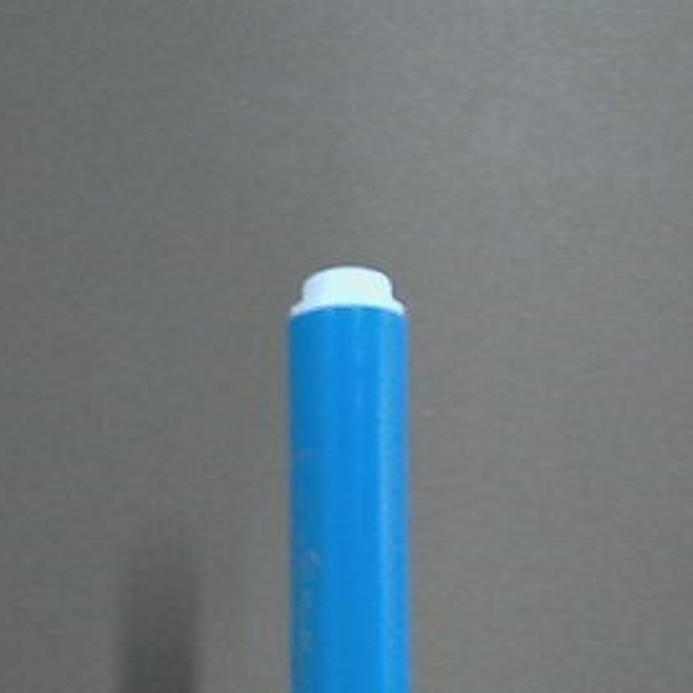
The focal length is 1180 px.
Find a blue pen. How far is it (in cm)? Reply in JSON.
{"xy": [347, 324], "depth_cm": 14.6}
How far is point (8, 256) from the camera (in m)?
0.24
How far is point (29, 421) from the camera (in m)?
0.24
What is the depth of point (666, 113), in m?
0.25
